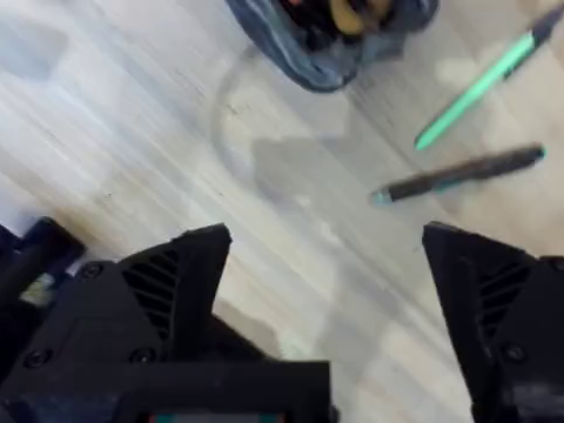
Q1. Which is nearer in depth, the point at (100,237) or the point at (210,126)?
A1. Should be the point at (210,126).

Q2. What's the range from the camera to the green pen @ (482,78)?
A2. Maybe 31.0 cm.

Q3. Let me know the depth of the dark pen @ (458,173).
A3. I'd say 34.4 cm.

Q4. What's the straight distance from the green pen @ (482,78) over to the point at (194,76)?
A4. Just about 22.1 cm.

